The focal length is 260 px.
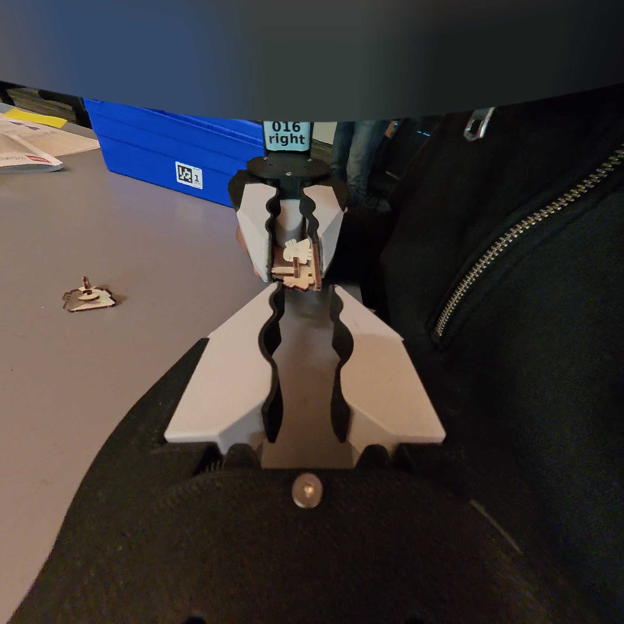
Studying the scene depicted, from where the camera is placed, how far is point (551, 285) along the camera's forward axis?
0.376 feet

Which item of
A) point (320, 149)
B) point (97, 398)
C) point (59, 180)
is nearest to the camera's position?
point (97, 398)

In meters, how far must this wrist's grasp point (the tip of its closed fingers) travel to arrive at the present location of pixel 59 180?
0.43

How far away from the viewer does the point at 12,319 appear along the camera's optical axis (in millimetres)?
188

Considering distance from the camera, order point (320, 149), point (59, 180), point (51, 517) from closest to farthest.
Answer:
point (51, 517), point (59, 180), point (320, 149)

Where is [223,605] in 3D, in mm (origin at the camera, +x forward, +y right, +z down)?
(38, -13, 42)

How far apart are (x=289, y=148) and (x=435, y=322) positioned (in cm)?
20.0

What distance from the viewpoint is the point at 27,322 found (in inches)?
7.45

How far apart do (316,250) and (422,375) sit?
0.10 metres

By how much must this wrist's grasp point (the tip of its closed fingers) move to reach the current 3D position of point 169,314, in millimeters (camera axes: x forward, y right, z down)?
(77, -125, 17)

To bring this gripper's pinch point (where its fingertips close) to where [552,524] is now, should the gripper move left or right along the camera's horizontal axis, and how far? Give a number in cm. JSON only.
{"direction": "right", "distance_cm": 9.2}

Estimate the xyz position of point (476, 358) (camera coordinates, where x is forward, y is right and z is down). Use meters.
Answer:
(0.141, 0.089, 0.025)

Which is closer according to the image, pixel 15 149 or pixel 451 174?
pixel 451 174

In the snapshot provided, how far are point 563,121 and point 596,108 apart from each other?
0.036 ft

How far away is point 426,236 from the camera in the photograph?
0.20 meters

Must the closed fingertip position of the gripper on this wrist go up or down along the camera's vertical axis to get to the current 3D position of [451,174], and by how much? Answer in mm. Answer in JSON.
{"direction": "up", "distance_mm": 79}

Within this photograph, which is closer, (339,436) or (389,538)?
(389,538)

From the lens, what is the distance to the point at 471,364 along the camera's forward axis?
0.14 meters

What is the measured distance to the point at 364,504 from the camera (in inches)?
1.90

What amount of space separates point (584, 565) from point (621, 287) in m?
0.10

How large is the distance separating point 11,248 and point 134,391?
205 mm

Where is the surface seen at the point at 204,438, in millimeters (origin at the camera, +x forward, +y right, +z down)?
(63, -26, 30)

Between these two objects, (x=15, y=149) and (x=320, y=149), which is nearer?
(x=15, y=149)

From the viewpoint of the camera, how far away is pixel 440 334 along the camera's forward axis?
16.8 cm

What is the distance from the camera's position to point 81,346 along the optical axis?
0.611 ft

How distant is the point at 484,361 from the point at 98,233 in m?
0.38

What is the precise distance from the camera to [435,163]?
19.9cm
